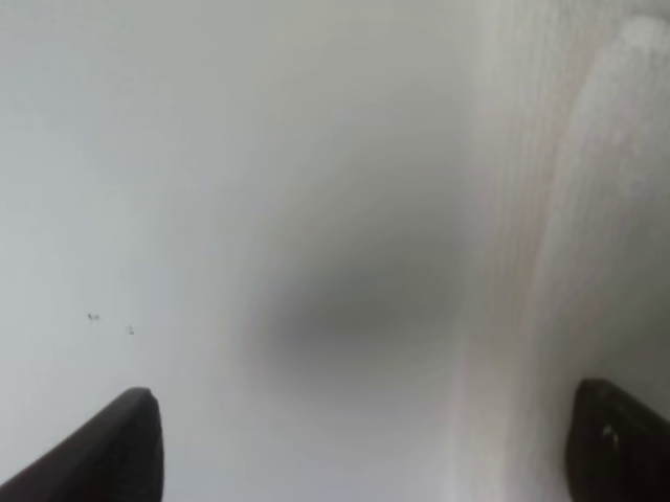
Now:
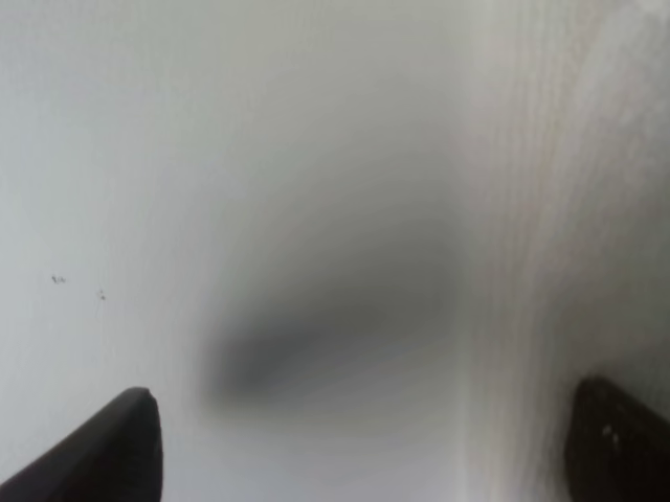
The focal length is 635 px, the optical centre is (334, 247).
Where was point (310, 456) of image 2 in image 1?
[314, 478]
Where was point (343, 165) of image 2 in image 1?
[346, 218]
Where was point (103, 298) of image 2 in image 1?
[133, 333]
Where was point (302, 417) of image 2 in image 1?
[307, 442]
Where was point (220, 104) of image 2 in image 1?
[240, 165]
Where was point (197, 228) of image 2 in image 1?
[218, 272]
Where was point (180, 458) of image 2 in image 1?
[197, 479]
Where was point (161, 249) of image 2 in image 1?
[186, 290]
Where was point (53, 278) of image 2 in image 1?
[89, 316]
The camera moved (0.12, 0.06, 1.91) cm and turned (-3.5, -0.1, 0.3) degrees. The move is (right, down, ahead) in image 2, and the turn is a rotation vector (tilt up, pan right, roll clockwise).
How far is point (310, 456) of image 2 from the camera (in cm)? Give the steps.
Same point in image 1: (314, 478)
Lens distortion: small
Without the rotation = (314, 478) rotated by (3.5, 0.1, -0.3) degrees = (317, 435)
Shift in y = 435 - 456 = -21 px
Pixels from centre = 435 - 247 = 188 px
Depth = (focal length · move down - pixels from centre · move ahead) / shift = (635 · 0.06 - 188 · 1.91) / (-21) = (38.1 - 359.08) / (-21) = -320.98 / (-21) = 15.3 cm
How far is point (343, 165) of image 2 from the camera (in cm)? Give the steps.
Same point in image 1: (346, 218)
Lens distortion: small
Without the rotation = (346, 218) rotated by (3.5, 0.1, -0.3) degrees = (347, 179)
Shift in y = 179 - 165 = 14 px
Pixels from centre = 179 - 247 = -68 px
Depth = (focal length · move down - pixels from centre · move ahead) / shift = (635 · 0.06 - (-68) · 1.91) / 14 = (38.1 - (-129.88)) / 14 = 167.98 / 14 = 12.0 cm
